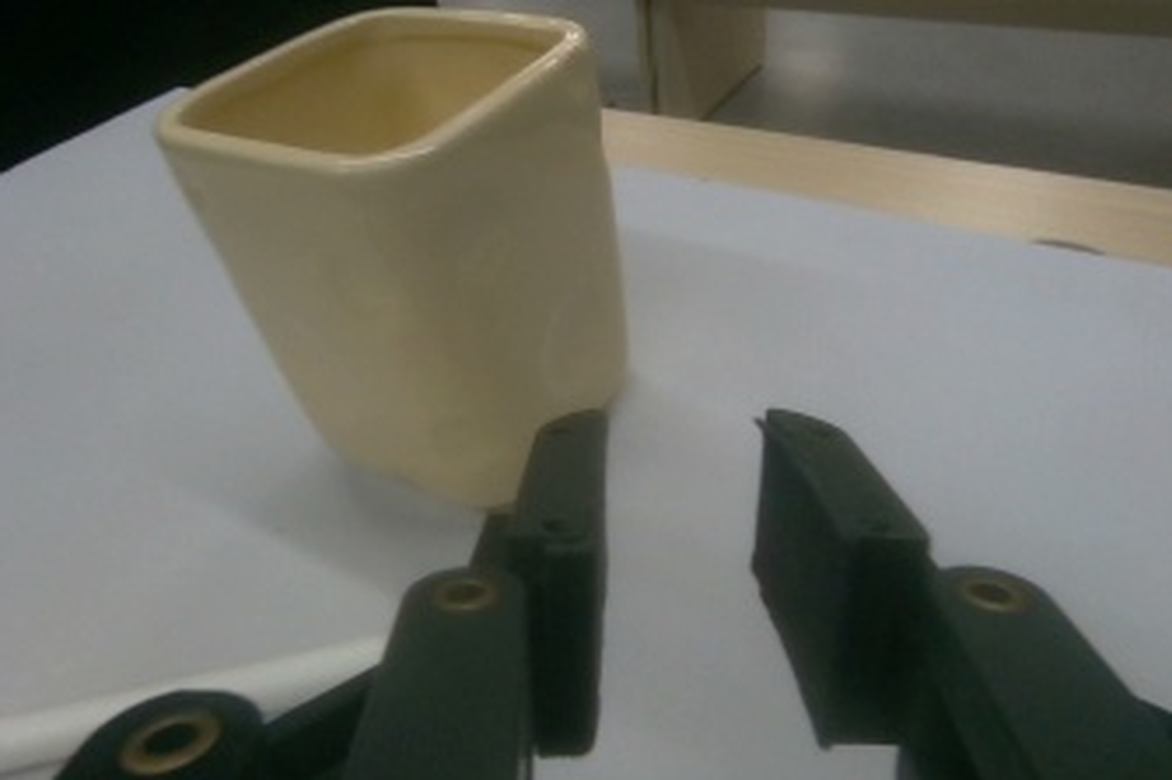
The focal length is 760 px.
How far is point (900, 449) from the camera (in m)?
0.225
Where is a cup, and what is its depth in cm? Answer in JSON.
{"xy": [386, 159], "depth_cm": 15.2}
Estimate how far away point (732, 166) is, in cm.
39.5
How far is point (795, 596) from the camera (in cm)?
9.0
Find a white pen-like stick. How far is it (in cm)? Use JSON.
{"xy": [12, 743], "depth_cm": 18.5}
